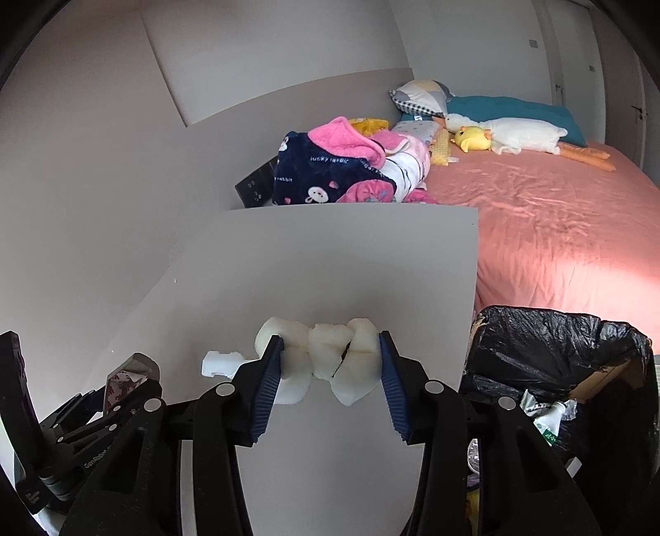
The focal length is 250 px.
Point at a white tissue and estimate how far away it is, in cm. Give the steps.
Pixel: (328, 339)
Endpoints: (308, 342), (341, 356)
Size in the image = sqrt((341 - 308)**2 + (356 - 342)**2) = 36 px
Real size ~ 1.7 cm
Depth = focal length * real size / size in the image = 250 * 1.7 / 36 = 11.8 cm
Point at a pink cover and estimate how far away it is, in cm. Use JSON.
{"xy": [537, 257], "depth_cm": 53.8}
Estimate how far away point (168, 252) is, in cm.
41.5
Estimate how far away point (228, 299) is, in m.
0.296
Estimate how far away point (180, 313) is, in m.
0.308
